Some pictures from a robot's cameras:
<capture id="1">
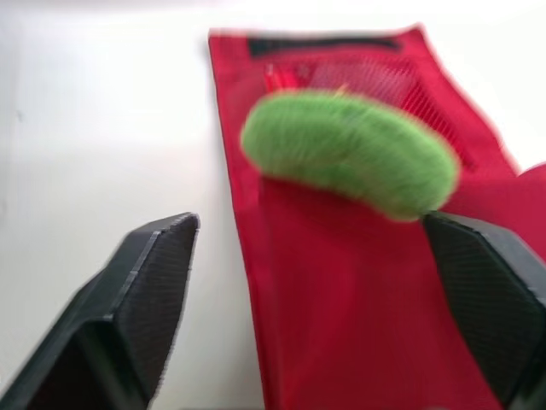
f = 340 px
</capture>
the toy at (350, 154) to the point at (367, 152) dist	0.6 cm
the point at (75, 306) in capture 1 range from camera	5.9 cm
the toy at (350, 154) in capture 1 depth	11.3 cm
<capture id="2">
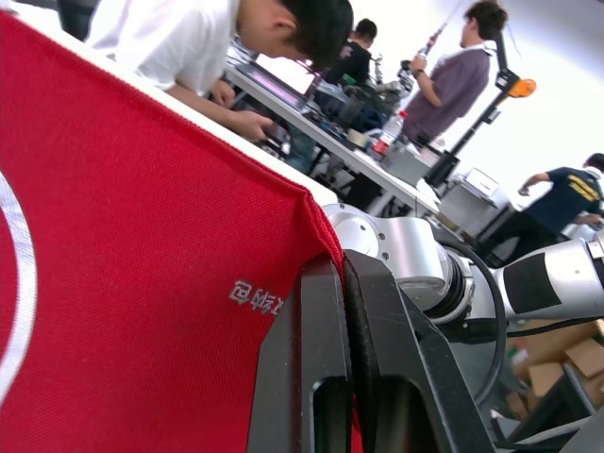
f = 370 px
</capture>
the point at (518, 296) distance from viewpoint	29.6 cm
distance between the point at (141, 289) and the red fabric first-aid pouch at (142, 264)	0.7 cm
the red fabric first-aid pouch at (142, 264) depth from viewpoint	10.3 cm
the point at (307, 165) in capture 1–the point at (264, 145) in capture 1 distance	1.8 cm
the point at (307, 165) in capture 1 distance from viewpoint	12.2 cm
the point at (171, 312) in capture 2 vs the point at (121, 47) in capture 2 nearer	The point at (171, 312) in capture 2
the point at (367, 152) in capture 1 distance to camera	10.9 cm
